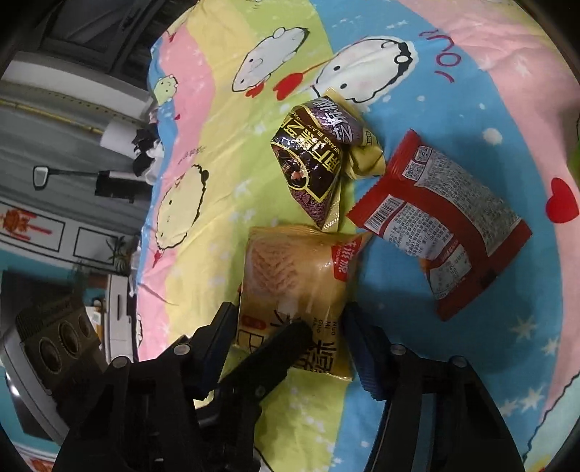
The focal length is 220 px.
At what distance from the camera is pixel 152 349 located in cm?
26.6

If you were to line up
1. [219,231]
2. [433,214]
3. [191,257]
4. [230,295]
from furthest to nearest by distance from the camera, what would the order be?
[191,257], [219,231], [230,295], [433,214]

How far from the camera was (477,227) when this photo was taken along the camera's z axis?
0.215 ft

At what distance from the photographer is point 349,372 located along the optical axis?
0.101m

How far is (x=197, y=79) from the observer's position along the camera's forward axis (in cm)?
34.4

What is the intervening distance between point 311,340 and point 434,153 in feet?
0.365

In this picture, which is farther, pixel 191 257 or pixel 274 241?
pixel 191 257

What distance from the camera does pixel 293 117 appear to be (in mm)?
99

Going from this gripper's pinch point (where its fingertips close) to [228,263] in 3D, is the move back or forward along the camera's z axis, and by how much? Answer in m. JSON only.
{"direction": "forward", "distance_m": 0.063}

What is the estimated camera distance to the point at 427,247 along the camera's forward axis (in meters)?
0.080

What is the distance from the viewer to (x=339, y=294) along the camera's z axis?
0.330 feet

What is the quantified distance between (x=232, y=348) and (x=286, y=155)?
14.6cm

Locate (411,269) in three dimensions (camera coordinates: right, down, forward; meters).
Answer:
(0.059, 0.010, 0.095)

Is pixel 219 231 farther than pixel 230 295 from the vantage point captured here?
Yes

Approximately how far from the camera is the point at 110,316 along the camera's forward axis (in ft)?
4.479

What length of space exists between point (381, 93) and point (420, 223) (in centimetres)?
11.0

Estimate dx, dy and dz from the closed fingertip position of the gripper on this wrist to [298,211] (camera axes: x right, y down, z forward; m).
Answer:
(0.006, -0.062, 0.022)

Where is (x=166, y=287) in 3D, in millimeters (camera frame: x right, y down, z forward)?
(-157, 50, 254)

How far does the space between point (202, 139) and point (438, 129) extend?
32.3 cm

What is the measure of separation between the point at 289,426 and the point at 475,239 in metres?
0.148

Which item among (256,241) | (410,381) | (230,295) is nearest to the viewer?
(410,381)

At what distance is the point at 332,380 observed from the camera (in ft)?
0.350

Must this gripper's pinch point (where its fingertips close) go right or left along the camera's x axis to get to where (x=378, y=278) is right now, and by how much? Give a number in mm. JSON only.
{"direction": "right", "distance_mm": 45}

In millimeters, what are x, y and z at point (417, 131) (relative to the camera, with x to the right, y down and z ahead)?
(75, -68, 102)

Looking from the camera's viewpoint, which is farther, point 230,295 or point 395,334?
point 230,295

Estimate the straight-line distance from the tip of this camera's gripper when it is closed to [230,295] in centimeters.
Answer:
7.2

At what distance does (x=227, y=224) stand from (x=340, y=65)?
0.190 metres
